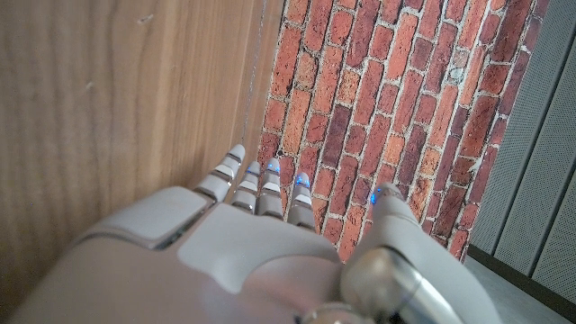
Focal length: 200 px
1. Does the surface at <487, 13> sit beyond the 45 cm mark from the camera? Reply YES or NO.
YES
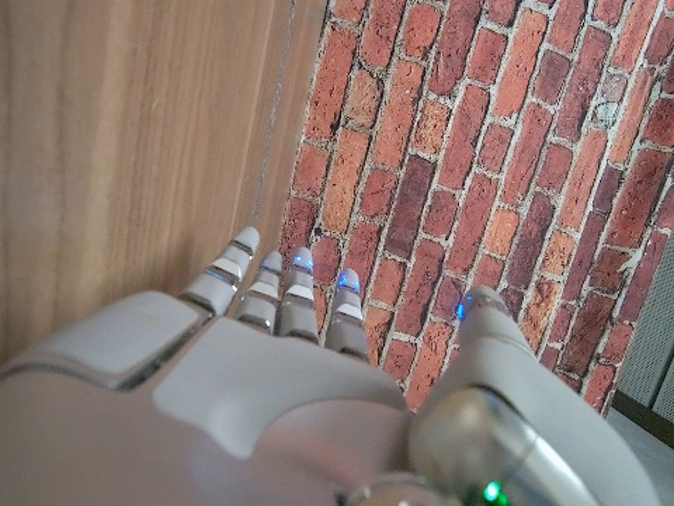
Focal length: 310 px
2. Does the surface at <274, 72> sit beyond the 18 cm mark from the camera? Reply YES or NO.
YES
